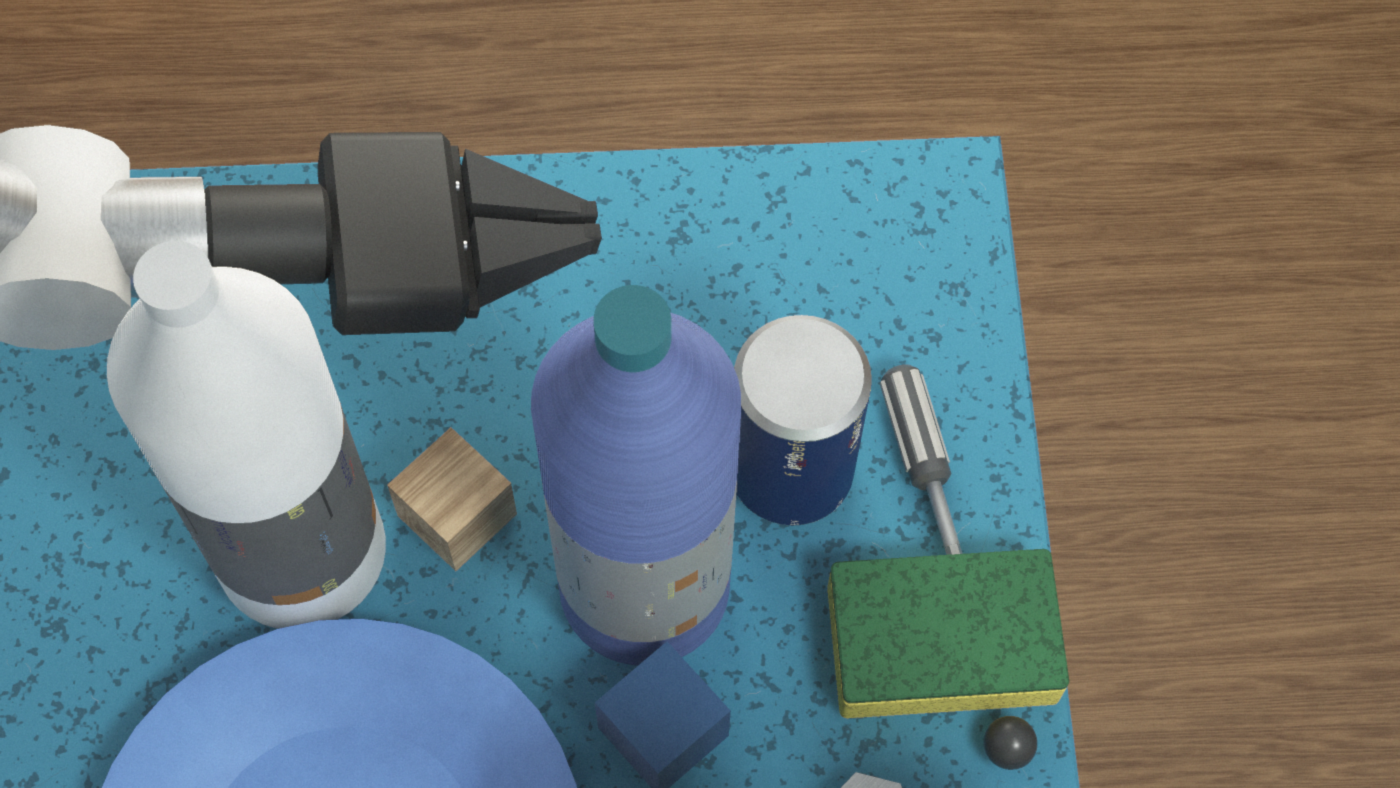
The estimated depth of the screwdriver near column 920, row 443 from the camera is 1128 mm.
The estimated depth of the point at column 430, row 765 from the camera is 1076 mm.
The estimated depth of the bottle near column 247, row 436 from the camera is 894 mm.
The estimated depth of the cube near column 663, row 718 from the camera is 1043 mm.
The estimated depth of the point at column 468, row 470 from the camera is 1097 mm.
